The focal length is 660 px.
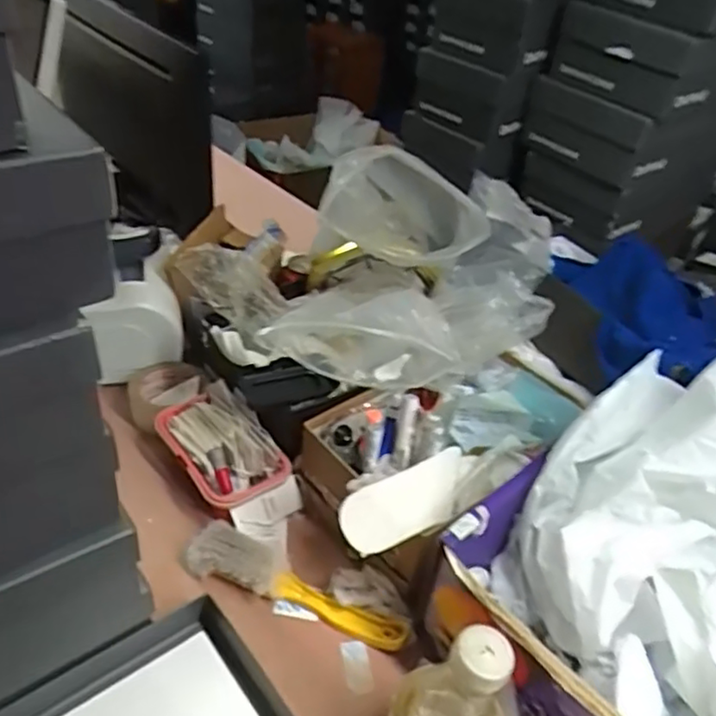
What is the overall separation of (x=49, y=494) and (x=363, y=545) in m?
0.28

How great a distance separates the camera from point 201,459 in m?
0.73

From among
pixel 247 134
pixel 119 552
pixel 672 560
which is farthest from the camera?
pixel 247 134

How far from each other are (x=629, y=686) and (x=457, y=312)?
1.368 feet

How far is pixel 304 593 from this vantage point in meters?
0.67

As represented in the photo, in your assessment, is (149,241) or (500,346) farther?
(149,241)

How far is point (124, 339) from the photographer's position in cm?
83.9

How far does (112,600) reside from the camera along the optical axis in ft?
1.75

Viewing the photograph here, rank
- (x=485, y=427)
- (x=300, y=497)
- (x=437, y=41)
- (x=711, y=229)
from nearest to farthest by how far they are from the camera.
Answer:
(x=300, y=497)
(x=485, y=427)
(x=437, y=41)
(x=711, y=229)

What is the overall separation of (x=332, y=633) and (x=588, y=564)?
0.25 meters

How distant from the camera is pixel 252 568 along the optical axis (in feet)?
2.15

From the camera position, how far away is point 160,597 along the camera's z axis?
69.7 cm

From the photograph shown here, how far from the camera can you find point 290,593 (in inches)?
26.07

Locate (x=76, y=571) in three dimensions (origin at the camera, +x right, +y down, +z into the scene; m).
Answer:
(-0.206, 0.156, 0.483)

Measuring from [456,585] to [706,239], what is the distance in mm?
2449

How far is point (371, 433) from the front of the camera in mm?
652

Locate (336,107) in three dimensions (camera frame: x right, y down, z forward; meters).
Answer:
(-0.075, -0.891, 2.350)

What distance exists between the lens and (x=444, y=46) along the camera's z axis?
994 millimetres

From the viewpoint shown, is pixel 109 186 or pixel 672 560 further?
pixel 672 560

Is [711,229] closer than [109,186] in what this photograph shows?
No

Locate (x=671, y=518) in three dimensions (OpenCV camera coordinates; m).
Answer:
(0.275, 0.140, 0.579)

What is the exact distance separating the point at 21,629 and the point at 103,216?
32.1 cm

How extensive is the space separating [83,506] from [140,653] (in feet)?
0.74
